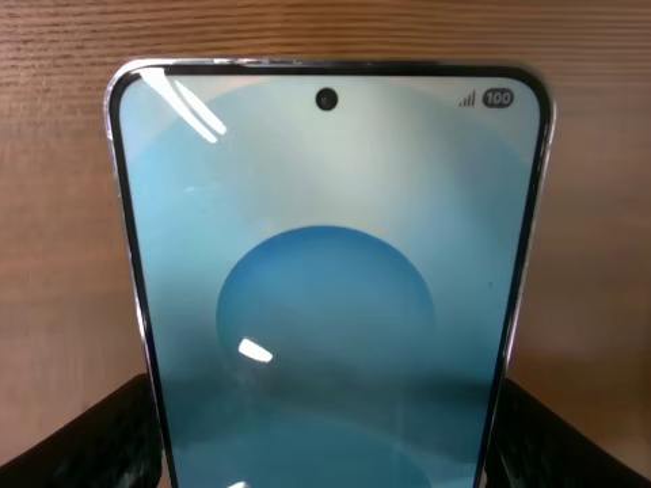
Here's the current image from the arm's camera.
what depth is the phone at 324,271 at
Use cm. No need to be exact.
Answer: Depth: 8 centimetres.
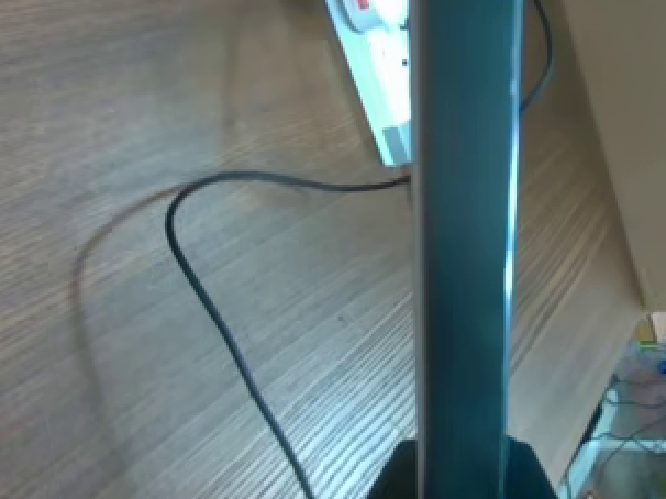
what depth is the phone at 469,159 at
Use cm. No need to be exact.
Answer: Depth: 6 centimetres.
